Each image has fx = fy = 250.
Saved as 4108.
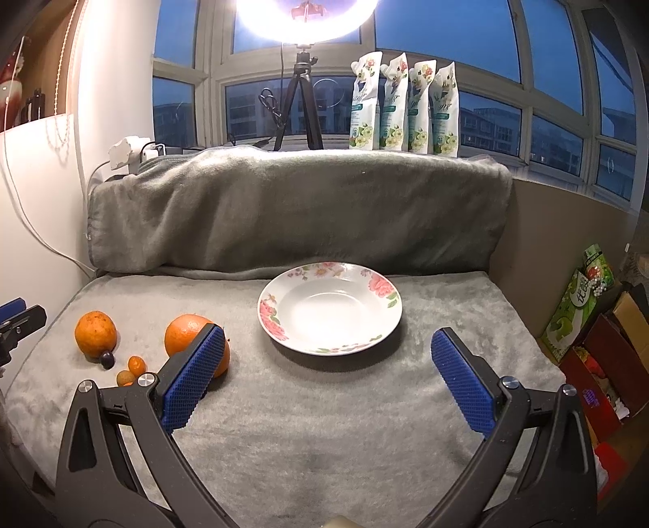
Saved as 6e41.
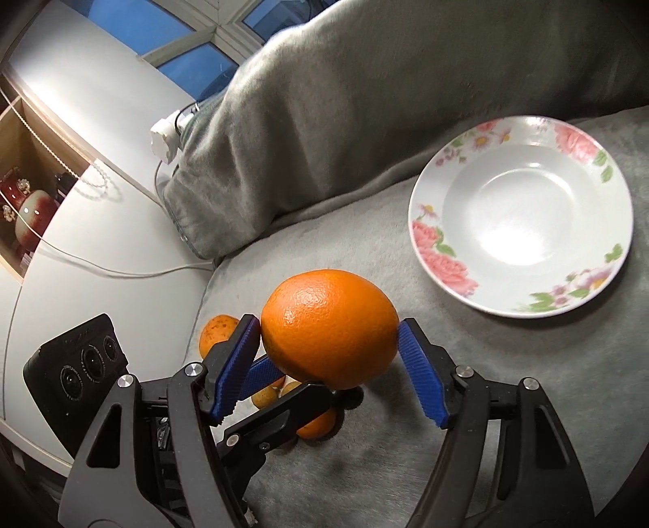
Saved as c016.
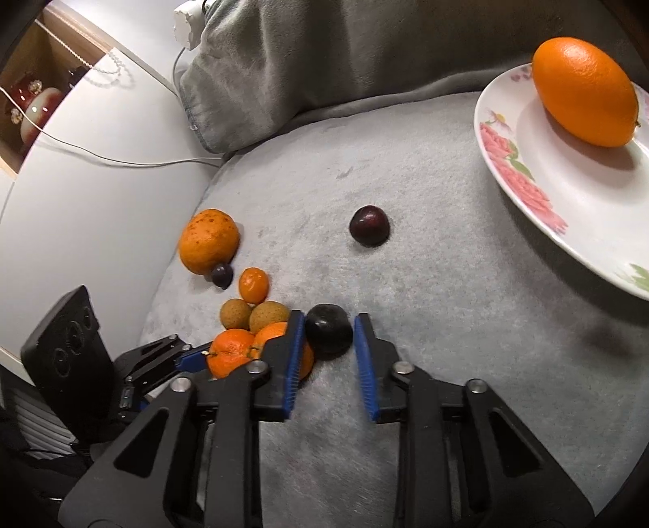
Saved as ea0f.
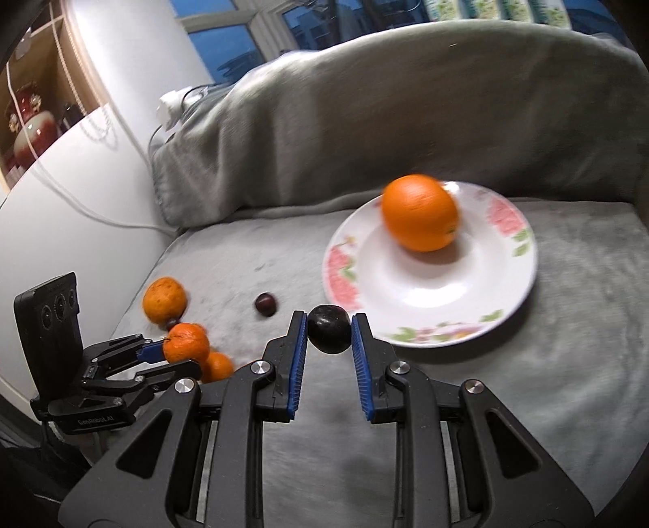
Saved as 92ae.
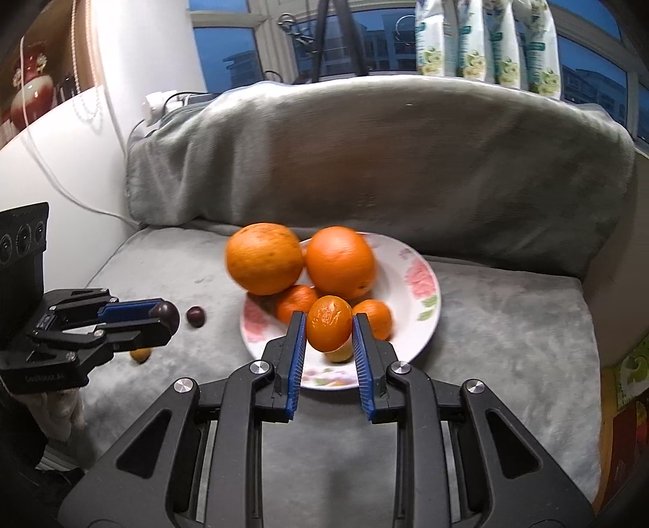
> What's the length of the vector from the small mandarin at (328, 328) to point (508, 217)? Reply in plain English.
It comes to 21.4 cm.
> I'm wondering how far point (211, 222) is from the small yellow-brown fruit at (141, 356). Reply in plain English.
Close to 26.0 cm.
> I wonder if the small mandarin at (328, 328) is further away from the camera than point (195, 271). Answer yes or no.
no
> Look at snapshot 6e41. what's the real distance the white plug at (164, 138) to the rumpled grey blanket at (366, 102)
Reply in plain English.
Best guess: 29.4 cm.
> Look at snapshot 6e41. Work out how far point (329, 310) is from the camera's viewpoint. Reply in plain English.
About 10.4 cm.
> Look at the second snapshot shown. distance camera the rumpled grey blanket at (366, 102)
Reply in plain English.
Maybe 19.3 cm.
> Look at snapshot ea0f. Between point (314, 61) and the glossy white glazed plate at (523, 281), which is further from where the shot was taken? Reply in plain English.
Point (314, 61) sits farther back.
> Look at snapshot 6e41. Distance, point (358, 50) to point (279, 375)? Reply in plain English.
That's roughly 25.1 cm.
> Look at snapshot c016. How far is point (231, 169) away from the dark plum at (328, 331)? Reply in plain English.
36.9 cm or so.
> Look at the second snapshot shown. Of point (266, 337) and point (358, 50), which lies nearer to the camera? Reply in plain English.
Pretty sure it's point (266, 337).
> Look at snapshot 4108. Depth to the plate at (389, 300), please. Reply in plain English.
30.6 cm.
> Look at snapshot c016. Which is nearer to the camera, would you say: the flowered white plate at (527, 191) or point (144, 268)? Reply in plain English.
The flowered white plate at (527, 191) is closer to the camera.
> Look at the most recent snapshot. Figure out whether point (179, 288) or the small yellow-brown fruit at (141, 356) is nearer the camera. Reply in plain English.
It's the small yellow-brown fruit at (141, 356).
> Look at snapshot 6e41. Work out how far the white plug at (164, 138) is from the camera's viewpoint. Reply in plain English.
The depth is 28.5 cm.
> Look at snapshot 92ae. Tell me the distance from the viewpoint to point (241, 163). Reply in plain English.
Roughly 29.0 cm from the viewpoint.
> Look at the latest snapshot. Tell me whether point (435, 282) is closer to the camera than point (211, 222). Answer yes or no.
yes
